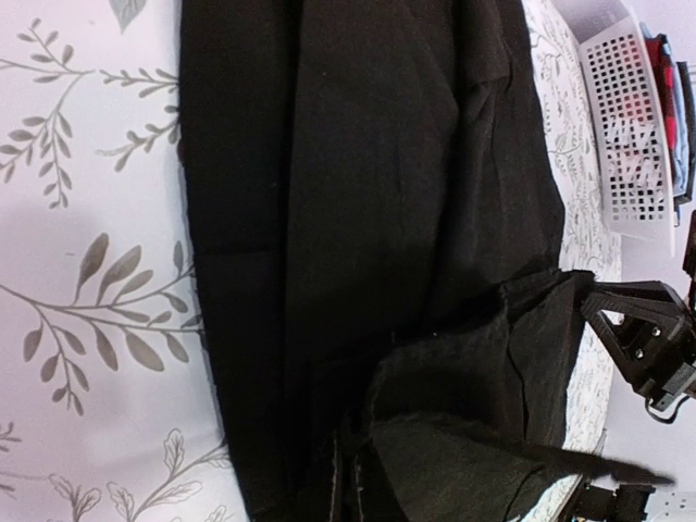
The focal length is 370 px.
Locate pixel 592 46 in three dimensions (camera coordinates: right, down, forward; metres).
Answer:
(0.346, -0.293, 0.380)

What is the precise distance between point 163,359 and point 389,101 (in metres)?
0.110

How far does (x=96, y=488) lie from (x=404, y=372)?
105 mm

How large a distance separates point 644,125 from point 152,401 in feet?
1.764

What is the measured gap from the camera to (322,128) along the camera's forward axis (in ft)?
0.350

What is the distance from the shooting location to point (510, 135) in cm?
19.0

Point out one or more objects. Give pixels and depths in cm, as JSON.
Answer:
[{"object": "white basket", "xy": [625, 131], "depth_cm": 36.7}]

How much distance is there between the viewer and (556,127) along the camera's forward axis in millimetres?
295

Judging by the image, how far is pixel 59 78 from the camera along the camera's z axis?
6.9 centimetres

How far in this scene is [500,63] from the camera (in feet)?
0.579

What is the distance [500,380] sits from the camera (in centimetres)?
16.1

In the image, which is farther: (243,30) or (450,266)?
(450,266)

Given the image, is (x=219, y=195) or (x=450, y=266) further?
(x=450, y=266)

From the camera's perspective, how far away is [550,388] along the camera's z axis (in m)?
0.228

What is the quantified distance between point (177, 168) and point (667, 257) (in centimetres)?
77.8

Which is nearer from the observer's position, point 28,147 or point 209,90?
point 28,147

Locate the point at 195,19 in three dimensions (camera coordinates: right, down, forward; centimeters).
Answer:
(-4.4, -6.9, 8.7)

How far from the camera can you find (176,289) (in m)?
0.093
